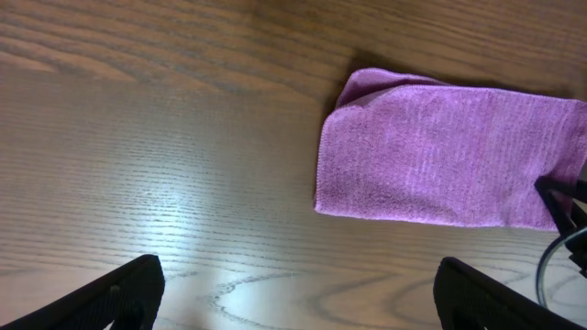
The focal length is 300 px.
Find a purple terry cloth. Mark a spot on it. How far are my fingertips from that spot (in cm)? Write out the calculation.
Where the fingertips would meet: pixel (293, 270), depth ≈ 9.5 cm
Purple terry cloth: pixel (438, 150), depth ≈ 31.2 cm
Forward = object depth - fingertip depth = 31.2 - 9.5 = 21.7 cm
Right of the fingertips ≈ 15.1 cm
Down from the fingertips ≈ -4.9 cm
Total distance = √(forward² + right² + down²) = √(21.7² + 15.1² + (-4.9)²) = 26.9 cm
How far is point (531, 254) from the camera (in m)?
0.38
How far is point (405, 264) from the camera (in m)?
0.35
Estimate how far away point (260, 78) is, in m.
0.27
